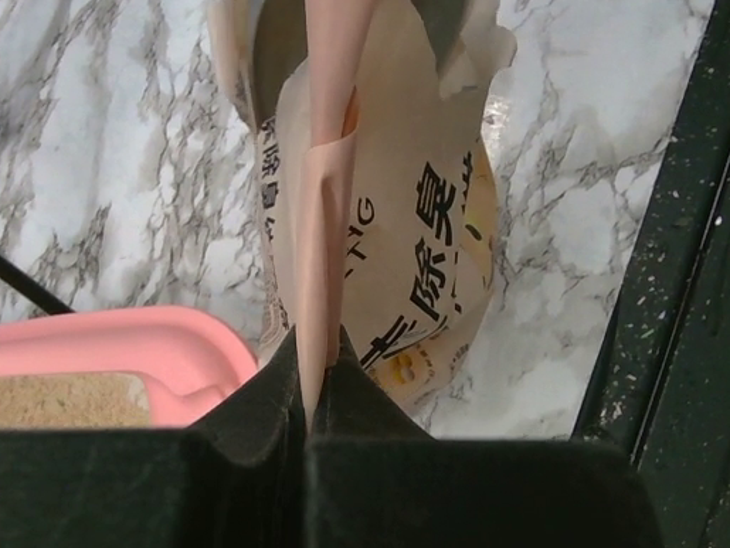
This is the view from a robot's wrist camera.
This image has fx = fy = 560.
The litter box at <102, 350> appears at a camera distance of 299 millimetres.
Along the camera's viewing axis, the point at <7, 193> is 472 millimetres out.
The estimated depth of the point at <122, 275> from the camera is 427 millimetres.
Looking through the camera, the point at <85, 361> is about 297 millimetres away.
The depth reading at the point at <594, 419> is 340 millimetres.
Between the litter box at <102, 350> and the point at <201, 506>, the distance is 291 millimetres.
